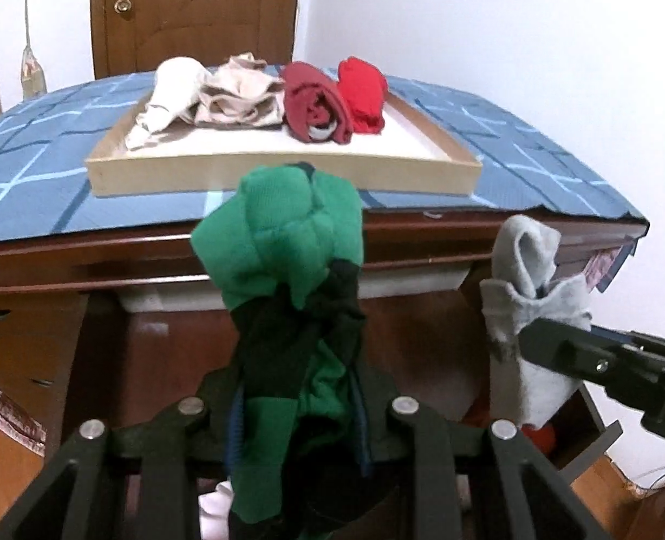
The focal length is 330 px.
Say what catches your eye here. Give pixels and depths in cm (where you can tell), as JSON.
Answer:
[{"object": "blue checked cloth", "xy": [10, 177]}, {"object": "pale garment", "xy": [213, 529], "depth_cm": 15.4}, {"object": "shallow cream tray", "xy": [181, 173], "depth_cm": 19.6}, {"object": "open wooden drawer", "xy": [416, 350], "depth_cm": 33.3}]

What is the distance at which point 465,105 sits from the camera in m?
0.578

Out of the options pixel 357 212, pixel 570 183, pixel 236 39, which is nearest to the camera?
pixel 357 212

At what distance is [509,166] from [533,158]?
4.38 inches

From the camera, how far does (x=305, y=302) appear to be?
9.8 centimetres

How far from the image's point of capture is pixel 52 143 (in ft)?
0.816

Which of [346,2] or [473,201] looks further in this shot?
[346,2]

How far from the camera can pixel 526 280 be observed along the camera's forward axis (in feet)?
0.372

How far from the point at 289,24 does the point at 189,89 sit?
1364 millimetres

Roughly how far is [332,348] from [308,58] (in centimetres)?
163.3

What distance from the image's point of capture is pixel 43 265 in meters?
0.160

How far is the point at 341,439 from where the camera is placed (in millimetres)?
91

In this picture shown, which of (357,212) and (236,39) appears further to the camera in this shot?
(236,39)

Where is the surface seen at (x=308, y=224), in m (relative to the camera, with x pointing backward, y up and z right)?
(-0.095, 0.013, -0.007)

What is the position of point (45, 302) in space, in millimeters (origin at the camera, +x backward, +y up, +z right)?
(-232, -35, -277)

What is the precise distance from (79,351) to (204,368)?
120 millimetres

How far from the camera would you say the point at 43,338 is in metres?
0.248

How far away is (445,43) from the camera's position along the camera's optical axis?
77.5cm
